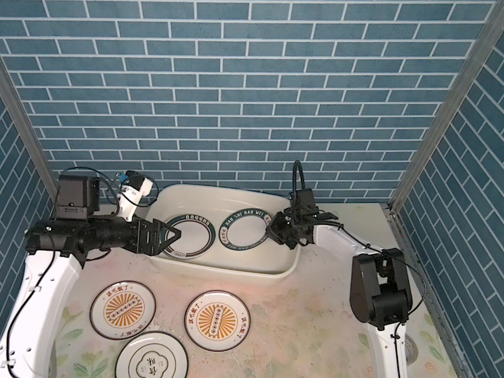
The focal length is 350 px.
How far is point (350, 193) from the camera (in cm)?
124.0
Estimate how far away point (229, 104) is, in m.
0.975
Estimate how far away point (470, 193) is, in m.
0.917
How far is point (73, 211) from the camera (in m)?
0.561
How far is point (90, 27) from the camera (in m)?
0.826
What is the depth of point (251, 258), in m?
1.083
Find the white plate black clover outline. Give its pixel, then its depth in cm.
(151, 367), 86.5 cm
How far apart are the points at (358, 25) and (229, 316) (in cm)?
79.0
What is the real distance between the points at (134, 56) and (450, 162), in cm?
91.5
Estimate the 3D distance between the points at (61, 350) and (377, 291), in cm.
76.9
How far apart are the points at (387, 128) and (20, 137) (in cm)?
108.0
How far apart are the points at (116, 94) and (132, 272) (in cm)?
51.1
